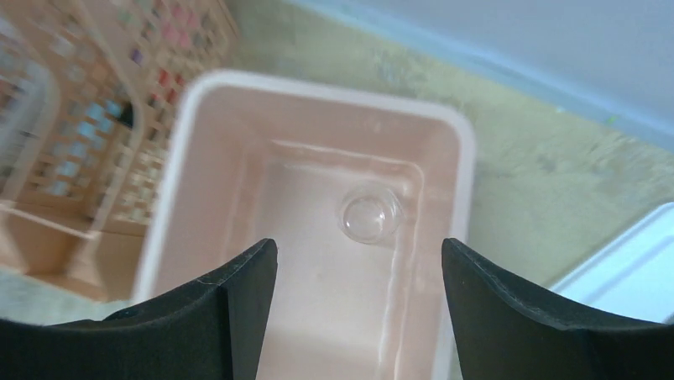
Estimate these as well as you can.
In the pointing direction, the distance still to close between the jaws and the pink bin at [283, 142] is 0.214 m.
The lateral offset of the pink bin at [283, 142] from the gripper fingertips is 0.083 m left.
